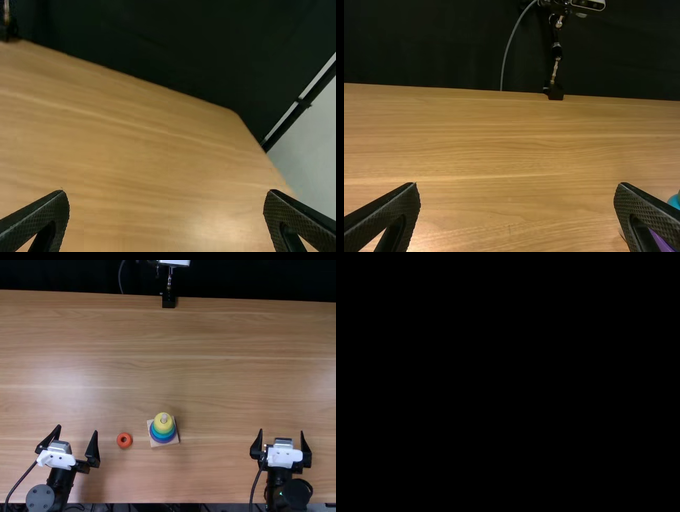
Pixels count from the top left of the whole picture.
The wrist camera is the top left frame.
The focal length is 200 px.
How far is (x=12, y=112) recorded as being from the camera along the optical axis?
12.27 inches

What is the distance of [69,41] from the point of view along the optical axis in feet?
1.959

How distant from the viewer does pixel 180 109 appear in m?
0.555

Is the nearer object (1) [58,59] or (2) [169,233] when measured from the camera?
(2) [169,233]

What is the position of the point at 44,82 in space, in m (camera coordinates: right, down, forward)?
(-0.240, -0.090, 0.404)

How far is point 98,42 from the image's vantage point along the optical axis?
605mm

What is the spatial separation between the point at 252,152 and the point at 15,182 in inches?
19.84

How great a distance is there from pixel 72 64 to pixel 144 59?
0.739ft

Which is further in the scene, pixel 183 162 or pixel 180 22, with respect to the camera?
pixel 180 22

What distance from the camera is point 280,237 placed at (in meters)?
0.081

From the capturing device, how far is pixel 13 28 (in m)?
0.480

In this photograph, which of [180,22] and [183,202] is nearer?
[183,202]

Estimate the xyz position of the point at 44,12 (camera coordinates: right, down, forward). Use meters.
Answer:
(-0.331, -0.315, 0.552)

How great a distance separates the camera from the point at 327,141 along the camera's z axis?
70.7cm

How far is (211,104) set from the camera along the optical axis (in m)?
0.684

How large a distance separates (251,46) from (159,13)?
0.995 ft

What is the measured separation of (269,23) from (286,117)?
37.3 centimetres
